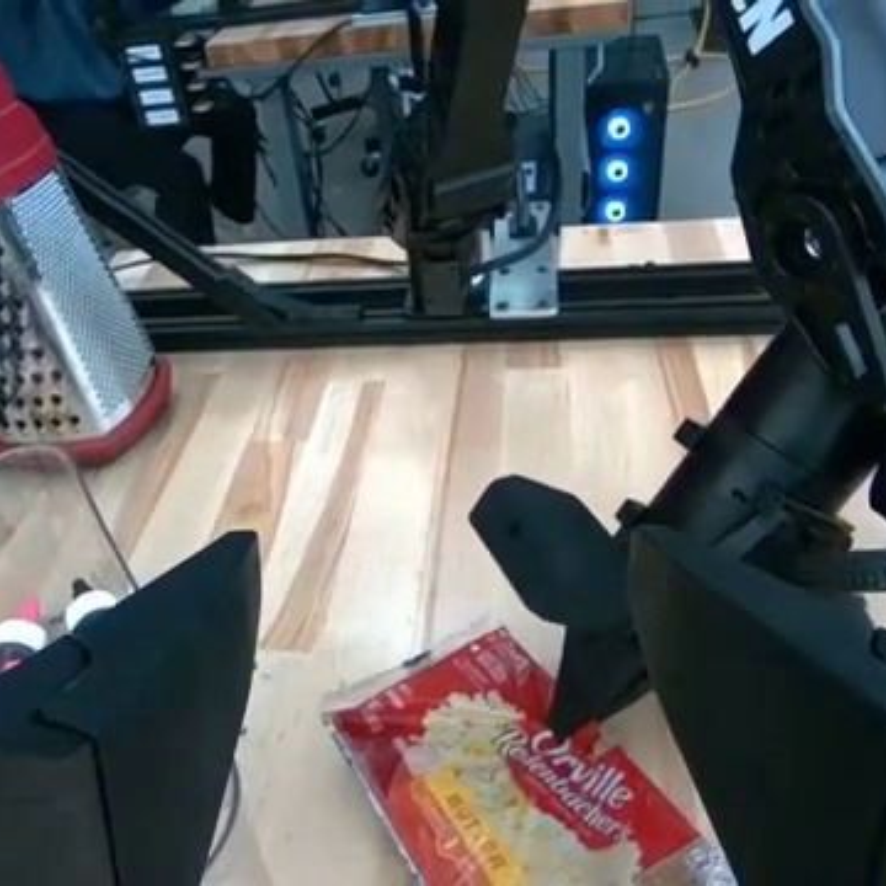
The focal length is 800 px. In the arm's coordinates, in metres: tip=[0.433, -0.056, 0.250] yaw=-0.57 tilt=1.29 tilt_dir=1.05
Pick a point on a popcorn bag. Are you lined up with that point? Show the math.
Popcorn bag: pixel (515, 776)
Going straight down, the gripper lands: below the image
Error right in the image ≈ 0.005 m
Error up in the image ≈ 0.114 m
Image right, in the arm's axes = (cos(yaw), sin(yaw)) = (cos(-0.57), sin(-0.57)) = (0.842, -0.540)
Image up, in the arm's axes = (-sin(yaw), cos(yaw)) = (0.540, 0.842)
Move = error right × image right + error up × image up = 0.005 × (0.842, -0.540) + 0.114 × (0.540, 0.842) = (0.066, 0.093) m
Goal = tip + move = (0.433, -0.056) + (0.066, 0.093) = (0.499, 0.037) m
Distance to move = √(0.066² + 0.093²) = 0.114 m
Lined up (within 0.02 m)? 0.114 ≥ 0.02, so no
